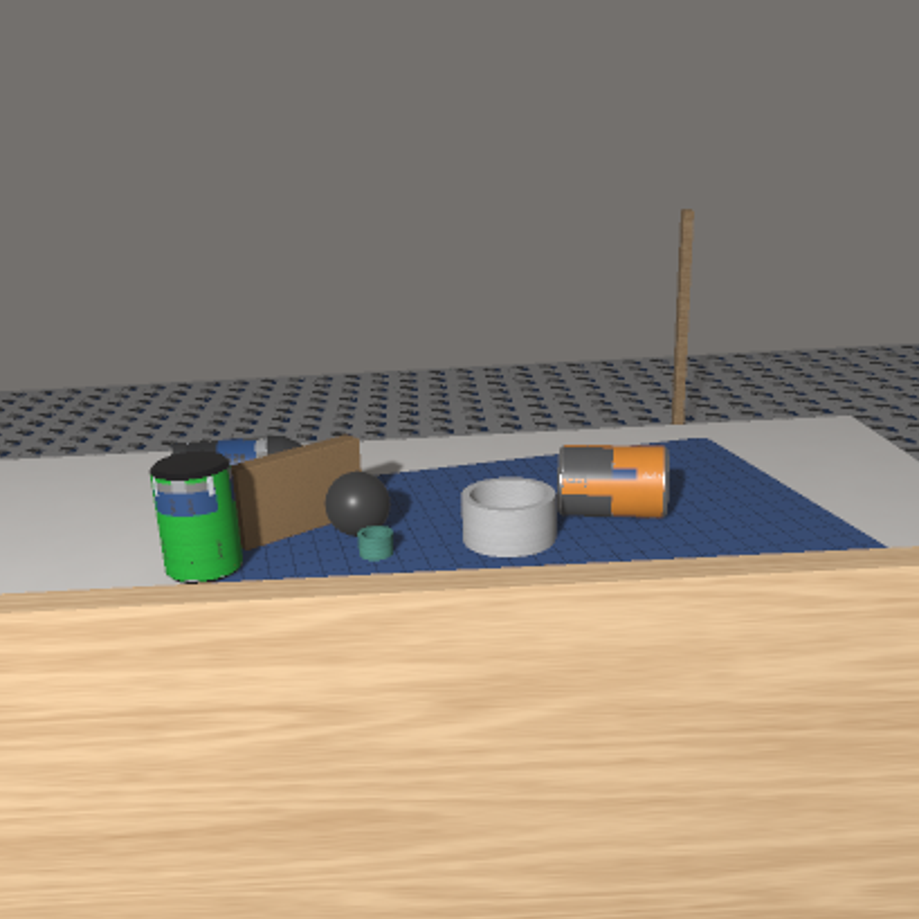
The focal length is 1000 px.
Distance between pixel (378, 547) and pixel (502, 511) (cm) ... 12
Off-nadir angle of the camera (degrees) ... 71
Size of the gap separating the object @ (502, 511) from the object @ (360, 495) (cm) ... 7
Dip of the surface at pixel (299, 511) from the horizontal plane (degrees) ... 90
